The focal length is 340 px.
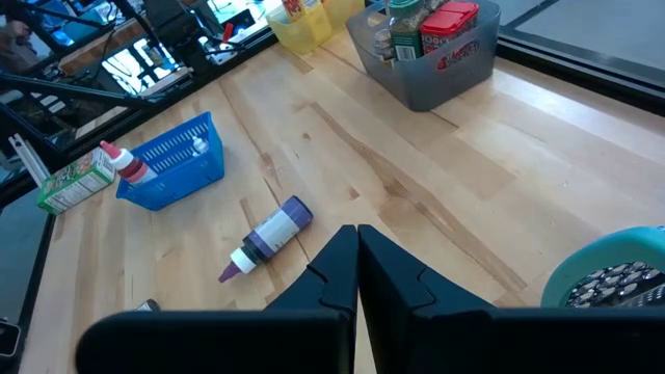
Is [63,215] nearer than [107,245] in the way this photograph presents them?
No

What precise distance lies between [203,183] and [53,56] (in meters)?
1.488

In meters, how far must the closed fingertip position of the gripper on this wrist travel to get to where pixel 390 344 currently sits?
0.042

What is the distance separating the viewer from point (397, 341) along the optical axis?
0.212 ft

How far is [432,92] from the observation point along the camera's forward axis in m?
0.415

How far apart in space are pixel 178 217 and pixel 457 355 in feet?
1.626

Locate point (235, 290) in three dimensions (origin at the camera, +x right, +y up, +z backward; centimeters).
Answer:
(-10.5, -11.1, -36.2)

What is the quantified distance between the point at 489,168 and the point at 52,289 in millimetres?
601

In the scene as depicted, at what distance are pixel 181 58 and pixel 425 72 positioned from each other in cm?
55.2

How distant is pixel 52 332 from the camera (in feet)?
1.371

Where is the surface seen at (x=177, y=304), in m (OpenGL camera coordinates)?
(-0.176, -0.133, -0.378)

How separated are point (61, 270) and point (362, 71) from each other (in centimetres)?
55.6

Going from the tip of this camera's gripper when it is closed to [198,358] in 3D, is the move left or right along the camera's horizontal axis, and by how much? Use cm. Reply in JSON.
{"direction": "left", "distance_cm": 2.5}

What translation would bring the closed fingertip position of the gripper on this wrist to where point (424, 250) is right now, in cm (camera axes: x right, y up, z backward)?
(7.6, -4.1, -20.7)

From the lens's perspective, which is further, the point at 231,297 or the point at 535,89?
the point at 535,89

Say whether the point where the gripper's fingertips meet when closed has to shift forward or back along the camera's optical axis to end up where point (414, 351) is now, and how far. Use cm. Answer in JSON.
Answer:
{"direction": "back", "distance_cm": 5.3}

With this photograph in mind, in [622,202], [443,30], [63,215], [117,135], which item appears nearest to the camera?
[622,202]

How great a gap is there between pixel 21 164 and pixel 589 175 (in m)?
0.985

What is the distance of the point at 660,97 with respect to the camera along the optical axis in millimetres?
316

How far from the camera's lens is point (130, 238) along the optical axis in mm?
485

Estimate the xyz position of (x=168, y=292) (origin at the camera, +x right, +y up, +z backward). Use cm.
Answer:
(-19.4, -12.4, -39.4)

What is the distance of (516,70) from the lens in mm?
429

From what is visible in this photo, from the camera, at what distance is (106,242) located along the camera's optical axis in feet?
1.644

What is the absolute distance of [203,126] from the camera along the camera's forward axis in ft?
1.722

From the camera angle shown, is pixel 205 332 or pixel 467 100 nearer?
pixel 205 332

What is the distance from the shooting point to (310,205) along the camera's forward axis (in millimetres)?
404

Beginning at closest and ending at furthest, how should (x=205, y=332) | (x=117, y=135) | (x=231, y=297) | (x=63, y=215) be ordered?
(x=205, y=332)
(x=231, y=297)
(x=63, y=215)
(x=117, y=135)
